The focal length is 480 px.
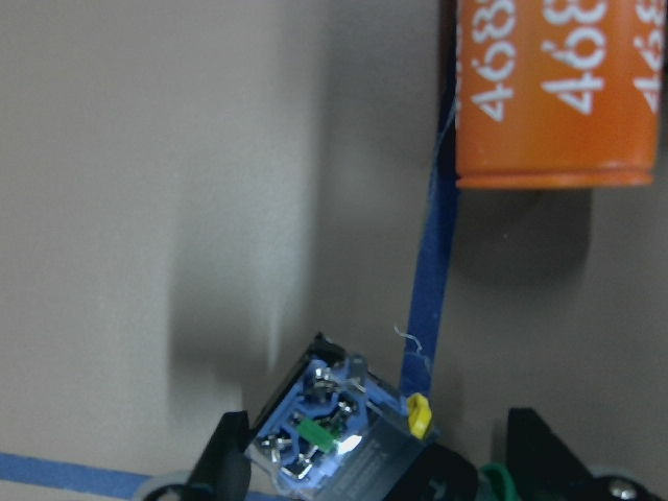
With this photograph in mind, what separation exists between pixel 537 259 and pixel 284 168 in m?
0.084

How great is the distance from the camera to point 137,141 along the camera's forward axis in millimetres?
151

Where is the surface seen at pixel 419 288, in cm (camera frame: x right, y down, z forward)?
(2.6, 1.1, 15.4)

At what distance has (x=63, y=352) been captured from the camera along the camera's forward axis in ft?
0.527

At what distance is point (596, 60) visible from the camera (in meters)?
0.100

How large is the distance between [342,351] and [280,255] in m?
0.036

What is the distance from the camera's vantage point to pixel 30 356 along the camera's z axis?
0.161 metres

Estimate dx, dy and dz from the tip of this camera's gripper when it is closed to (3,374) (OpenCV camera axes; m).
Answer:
(-0.125, -0.016, 0.002)

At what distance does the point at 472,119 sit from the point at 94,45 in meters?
0.116

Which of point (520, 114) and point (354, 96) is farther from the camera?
point (354, 96)

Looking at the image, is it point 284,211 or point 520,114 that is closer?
point 520,114

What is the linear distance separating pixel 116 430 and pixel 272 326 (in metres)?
0.065

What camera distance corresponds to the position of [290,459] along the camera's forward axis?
0.416 feet

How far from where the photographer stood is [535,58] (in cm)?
10.3

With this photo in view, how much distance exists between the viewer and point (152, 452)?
0.163 meters

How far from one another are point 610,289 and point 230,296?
12.0cm

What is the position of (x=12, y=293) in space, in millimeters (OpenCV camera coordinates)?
(-107, 14, 159)

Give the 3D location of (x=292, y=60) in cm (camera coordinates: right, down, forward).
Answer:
(-1.3, -5.8, 14.7)

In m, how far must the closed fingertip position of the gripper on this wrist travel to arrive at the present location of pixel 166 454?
0.071

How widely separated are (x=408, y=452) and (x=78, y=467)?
117 millimetres

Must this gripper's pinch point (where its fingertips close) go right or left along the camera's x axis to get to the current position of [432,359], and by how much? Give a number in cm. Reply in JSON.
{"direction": "right", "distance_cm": 1.8}

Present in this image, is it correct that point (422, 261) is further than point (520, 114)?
Yes

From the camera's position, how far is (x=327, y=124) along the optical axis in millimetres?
149

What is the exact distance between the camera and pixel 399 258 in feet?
0.501
